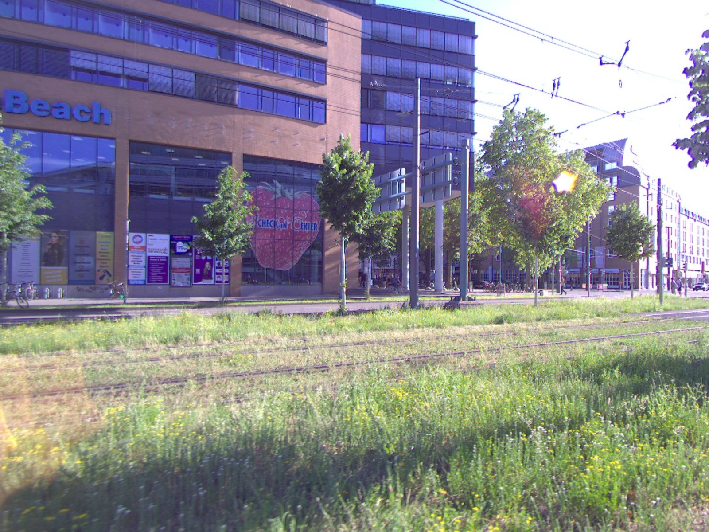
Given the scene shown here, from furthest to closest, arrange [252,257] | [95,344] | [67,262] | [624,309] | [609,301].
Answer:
[252,257] → [67,262] → [609,301] → [624,309] → [95,344]

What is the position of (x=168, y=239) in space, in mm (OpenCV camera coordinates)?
(-13216, -1795, 31144)

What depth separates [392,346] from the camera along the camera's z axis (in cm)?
1006

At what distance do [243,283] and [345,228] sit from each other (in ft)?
62.2

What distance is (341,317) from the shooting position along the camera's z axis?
1401cm

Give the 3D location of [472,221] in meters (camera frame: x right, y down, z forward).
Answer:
(9.53, -3.47, 35.26)

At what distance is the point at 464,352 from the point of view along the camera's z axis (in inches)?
363

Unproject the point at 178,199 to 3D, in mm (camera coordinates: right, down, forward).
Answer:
(-12632, -4596, 31500)

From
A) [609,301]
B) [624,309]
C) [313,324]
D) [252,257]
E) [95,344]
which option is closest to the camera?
[95,344]

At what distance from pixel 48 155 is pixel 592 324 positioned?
35697 mm

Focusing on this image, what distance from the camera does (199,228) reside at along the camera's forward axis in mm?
25766

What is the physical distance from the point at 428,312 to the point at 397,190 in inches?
382

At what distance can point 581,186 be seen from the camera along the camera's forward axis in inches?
1717

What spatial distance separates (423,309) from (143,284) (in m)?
22.0

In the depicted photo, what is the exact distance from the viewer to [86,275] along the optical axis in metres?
29.2

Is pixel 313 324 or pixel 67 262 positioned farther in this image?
pixel 67 262

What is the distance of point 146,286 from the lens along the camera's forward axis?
100 ft

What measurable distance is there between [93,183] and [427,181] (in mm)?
22345

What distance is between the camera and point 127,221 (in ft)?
98.8

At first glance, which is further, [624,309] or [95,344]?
[624,309]

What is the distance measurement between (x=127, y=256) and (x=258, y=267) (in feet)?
29.8

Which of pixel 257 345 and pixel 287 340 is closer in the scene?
pixel 257 345

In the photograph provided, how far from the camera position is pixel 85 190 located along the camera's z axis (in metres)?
29.2
